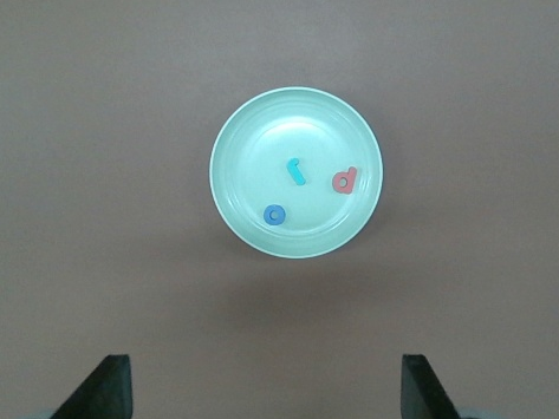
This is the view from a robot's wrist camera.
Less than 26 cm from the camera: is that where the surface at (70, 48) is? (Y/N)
N
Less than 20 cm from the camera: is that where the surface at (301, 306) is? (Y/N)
N
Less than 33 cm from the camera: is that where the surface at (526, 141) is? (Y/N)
N
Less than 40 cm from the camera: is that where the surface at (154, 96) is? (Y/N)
N
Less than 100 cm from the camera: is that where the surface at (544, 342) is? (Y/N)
Y
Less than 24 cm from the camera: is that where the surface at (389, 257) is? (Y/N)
N
